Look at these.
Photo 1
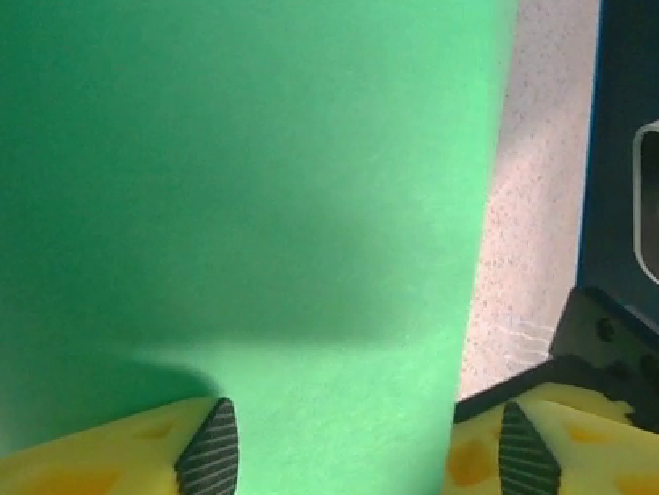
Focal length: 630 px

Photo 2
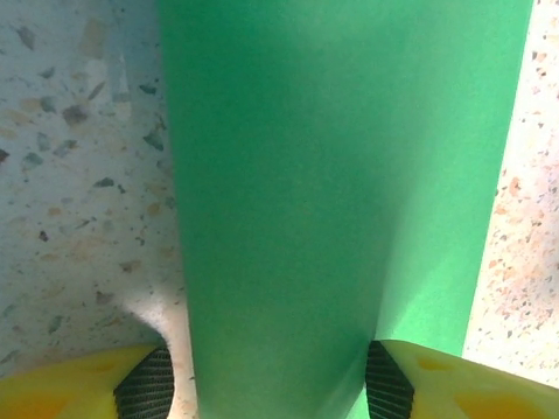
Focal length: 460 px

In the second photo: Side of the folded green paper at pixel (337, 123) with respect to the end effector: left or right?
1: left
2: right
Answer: 2
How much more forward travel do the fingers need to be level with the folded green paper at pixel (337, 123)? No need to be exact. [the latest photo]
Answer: 1cm
